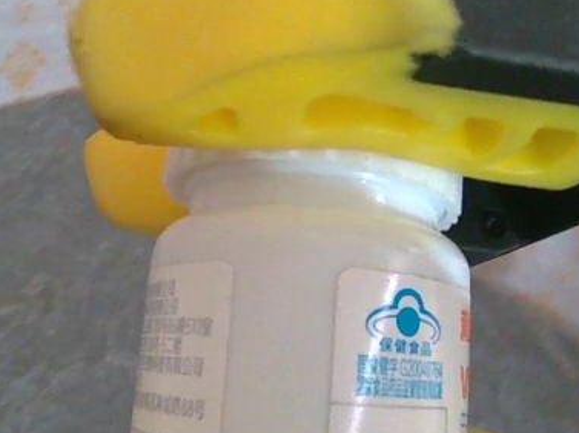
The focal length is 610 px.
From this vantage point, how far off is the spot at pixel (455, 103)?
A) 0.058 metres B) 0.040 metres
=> A)
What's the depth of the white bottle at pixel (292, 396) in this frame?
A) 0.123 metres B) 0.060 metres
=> B)
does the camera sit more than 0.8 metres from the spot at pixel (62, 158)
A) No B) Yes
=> A)
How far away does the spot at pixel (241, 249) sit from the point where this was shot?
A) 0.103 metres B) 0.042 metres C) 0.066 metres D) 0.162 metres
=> C)
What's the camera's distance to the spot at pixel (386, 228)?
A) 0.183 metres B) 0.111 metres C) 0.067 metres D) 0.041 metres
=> C)
